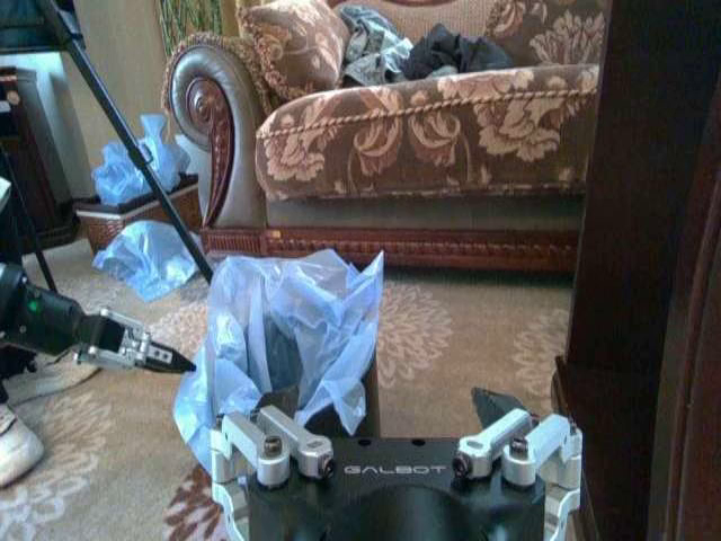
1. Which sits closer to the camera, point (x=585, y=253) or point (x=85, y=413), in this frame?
Point (x=585, y=253)
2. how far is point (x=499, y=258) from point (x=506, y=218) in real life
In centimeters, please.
8.9 cm
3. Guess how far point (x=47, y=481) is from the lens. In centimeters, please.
72.8 cm
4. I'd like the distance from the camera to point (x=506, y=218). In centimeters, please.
101.5 cm
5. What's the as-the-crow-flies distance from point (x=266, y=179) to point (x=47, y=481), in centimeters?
73.2 cm
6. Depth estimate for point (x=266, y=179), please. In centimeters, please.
110.6 cm
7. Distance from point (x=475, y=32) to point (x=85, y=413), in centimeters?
176.2 cm
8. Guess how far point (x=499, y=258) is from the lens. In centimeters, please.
104.4 cm
